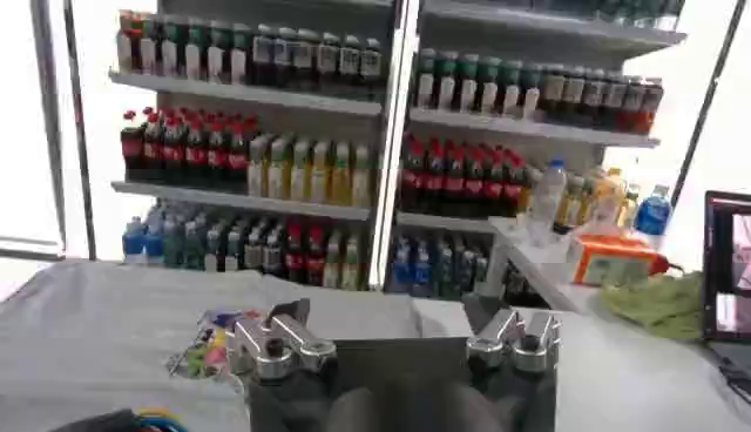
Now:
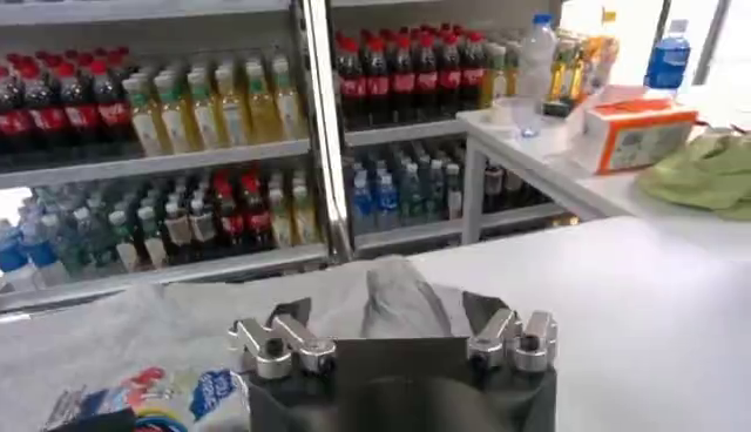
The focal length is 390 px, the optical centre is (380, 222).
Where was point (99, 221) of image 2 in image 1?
[199, 234]
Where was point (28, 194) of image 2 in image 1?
[155, 203]
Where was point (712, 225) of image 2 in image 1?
[634, 333]
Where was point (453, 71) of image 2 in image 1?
[496, 183]
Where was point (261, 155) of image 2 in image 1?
[330, 214]
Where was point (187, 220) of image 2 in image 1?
[260, 249]
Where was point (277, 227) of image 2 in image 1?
[327, 273]
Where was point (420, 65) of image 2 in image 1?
[469, 173]
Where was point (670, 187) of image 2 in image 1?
[617, 302]
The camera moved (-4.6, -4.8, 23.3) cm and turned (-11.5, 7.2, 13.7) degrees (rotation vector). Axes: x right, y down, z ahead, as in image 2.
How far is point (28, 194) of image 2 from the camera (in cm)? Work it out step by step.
Match in image 1: (155, 203)
Lens distortion: small
Corrected for the turn = (155, 203) rotated by (11.5, -7.2, -13.7) degrees = (72, 185)
Parallax in x = 72 - 28 = 44 px
Pixels from centre = 72 - 380 = -308 px
Depth = (focal length × move right - pixels from centre × move ahead) / parallax = (390 × (-4.6) - (-308) × 23.3) / 44 = (-1794 - (-7176.4)) / 44 = 5382.4 / 44 = 122.3 cm
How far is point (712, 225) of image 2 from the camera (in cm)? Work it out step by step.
Match in image 1: (634, 333)
Lens distortion: small
Corrected for the turn = (634, 333) rotated by (11.5, -7.2, -13.7) degrees = (573, 196)
Parallax in x = 573 - 712 = -139 px
Pixels from centre = 573 - 380 = 193 px
Depth = (focal length × move right - pixels from centre × move ahead) / parallax = (390 × (-4.6) - 193 × 23.3) / (-139) = (-1794 - 4496.9) / (-139) = -6290.9 / (-139) = 45.3 cm
